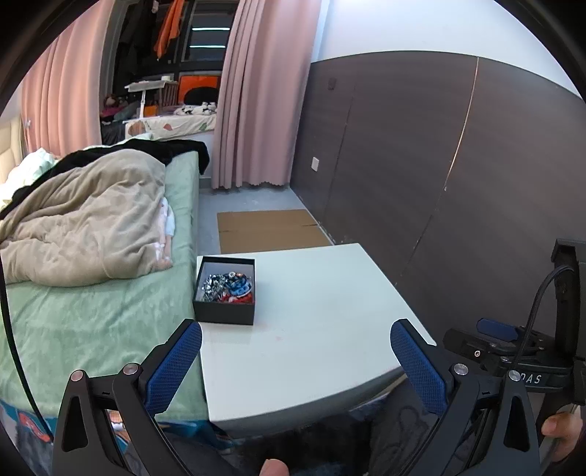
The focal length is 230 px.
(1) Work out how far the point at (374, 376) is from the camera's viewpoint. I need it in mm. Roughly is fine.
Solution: 325
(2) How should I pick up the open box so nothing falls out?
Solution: keep it level, holding its sides
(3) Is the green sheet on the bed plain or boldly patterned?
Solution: mostly plain, with wrinkles
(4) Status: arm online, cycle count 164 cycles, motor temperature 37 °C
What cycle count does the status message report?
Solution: 164 cycles
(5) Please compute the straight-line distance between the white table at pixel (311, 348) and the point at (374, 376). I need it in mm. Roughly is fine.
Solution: 122
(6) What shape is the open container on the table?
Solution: a rectangular box
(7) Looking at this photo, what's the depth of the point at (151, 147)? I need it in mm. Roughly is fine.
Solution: 965
